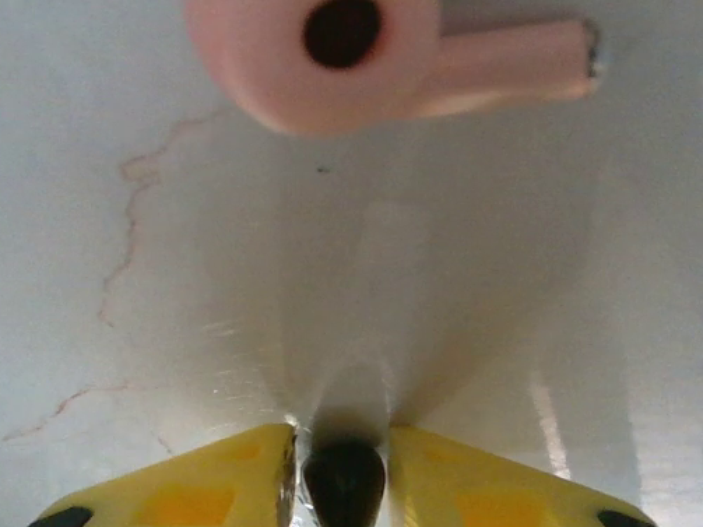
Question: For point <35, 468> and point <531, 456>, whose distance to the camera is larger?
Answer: point <35, 468>

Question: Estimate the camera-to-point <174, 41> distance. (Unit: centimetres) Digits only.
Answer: 5.0

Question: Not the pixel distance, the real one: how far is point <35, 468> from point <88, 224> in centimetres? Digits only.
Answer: 8.0

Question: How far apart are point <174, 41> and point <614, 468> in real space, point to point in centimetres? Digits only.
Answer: 9.2

